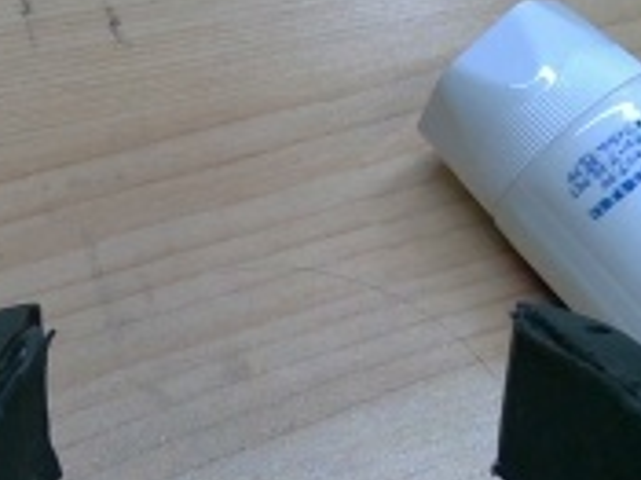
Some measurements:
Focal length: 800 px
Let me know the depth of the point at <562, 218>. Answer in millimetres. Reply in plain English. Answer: Measured from the camera, the point at <562, 218> is 153 millimetres away.
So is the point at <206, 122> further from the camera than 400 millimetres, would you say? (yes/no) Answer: No.
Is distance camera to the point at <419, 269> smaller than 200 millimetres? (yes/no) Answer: Yes.
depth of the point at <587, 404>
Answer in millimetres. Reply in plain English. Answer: Seen from the camera, the point at <587, 404> lies at a depth of 87 millimetres.
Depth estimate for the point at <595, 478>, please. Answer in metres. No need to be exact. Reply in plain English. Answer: Measured from the camera, the point at <595, 478> is 0.09 metres away.
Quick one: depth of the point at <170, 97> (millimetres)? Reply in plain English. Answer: The camera sees the point at <170, 97> at a depth of 192 millimetres.
